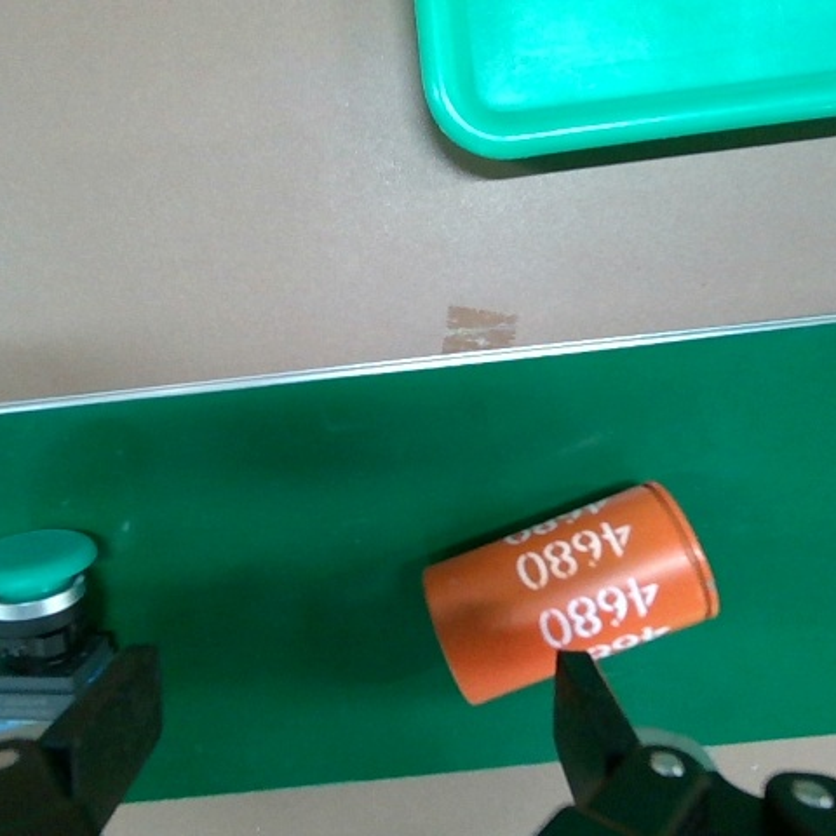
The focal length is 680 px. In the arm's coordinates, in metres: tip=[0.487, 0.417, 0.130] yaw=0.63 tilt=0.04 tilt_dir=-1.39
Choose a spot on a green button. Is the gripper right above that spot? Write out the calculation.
Green button: pixel (23, 566)
Going straight down, the gripper lands at: (377, 568)
Gap right in the image ≈ -0.112 m
Gap up in the image ≈ 0.007 m
Image right, in the arm's axes = (cos(yaw), sin(yaw)) = (cos(0.63), sin(0.63)) = (0.808, 0.589)
Image up, in the arm's axes = (-sin(yaw), cos(yaw)) = (-0.589, 0.808)
Move = gap right * image right + gap up * image up = -0.112 * (0.808, 0.589) + 0.007 * (-0.589, 0.808) = (-0.095, -0.060) m
New position = tip + move = (0.487, 0.417) + (-0.095, -0.060) = (0.392, 0.357) m
Distance to move = sqrt((-0.095)^2 + (-0.060)^2) = 0.112 m
Lined up (within 0.02 m)? 0.112 >= 0.02, so no
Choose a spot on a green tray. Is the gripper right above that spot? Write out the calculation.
Green tray: pixel (526, 77)
Going straight down, the gripper lands at: (377, 568)
Gap right in the image ≈ 0.058 m
Gap up in the image ≈ 0.178 m
Image right, in the arm's axes = (cos(yaw), sin(yaw)) = (cos(0.63), sin(0.63)) = (0.808, 0.589)
Image up, in the arm's axes = (-sin(yaw), cos(yaw)) = (-0.589, 0.808)
Move = gap right * image right + gap up * image up = 0.058 * (0.808, 0.589) + 0.178 * (-0.589, 0.808) = (-0.058, 0.178) m
New position = tip + move = (0.487, 0.417) + (-0.058, 0.178) = (0.429, 0.595) m
Distance to move = sqrt((-0.058)^2 + 0.178^2) = 0.187 m
Lined up (within 0.02 m)? 0.187 >= 0.02, so no
